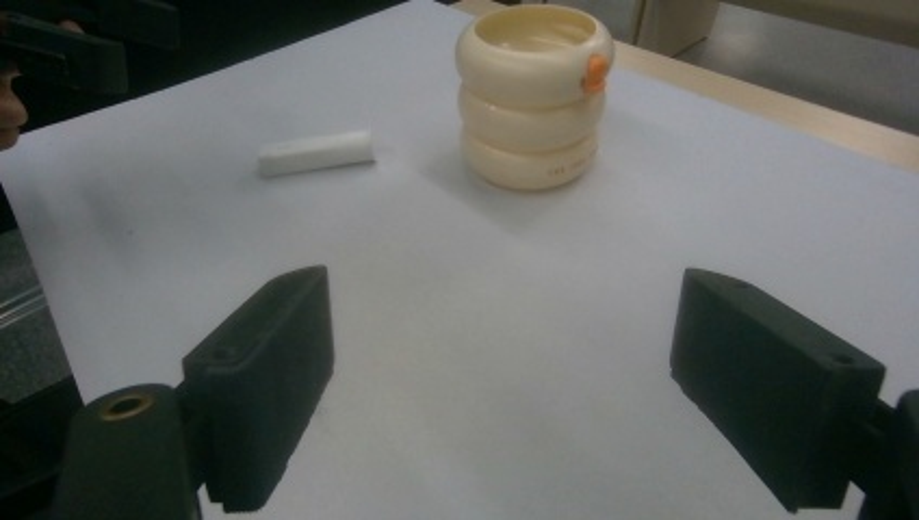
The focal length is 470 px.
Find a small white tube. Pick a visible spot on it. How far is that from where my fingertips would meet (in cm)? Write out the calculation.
Where the fingertips would meet: at (496, 287), depth: about 11.2 cm
Small white tube: at (308, 154), depth: about 36.4 cm
Forward = object depth - fingertip depth = 36.4 - 11.2 = 25.2 cm
Right of the fingertips: about -12.5 cm
Down from the fingertips: about -8.7 cm
Total distance = sqrt(forward^2 + right^2 + down^2) = sqrt(25.2^2 + (-12.5)^2 + (-8.7)^2) = 29.4 cm
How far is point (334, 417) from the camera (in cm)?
23.4
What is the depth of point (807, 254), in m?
0.294
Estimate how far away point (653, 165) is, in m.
0.364
